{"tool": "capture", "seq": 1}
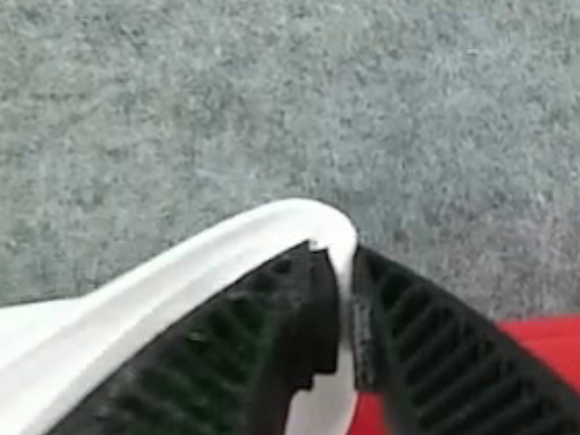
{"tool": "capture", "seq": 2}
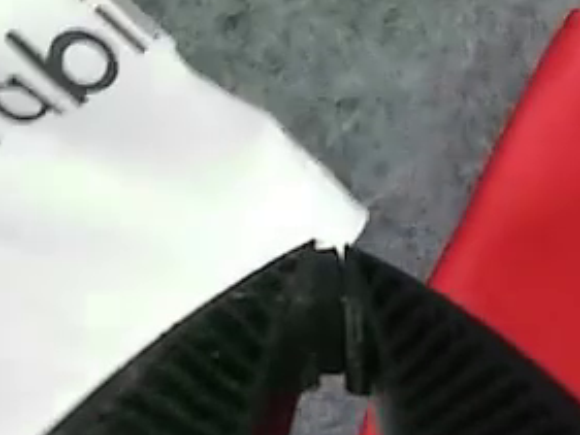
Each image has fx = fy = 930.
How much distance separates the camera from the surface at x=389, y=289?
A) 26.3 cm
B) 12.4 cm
B
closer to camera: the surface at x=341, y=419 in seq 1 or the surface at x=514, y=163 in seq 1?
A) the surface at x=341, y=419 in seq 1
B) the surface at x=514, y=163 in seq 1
A
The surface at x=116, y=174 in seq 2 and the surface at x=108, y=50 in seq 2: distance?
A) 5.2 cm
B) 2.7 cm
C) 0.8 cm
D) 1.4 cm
B
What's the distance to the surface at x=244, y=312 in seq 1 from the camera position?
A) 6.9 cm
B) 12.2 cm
B
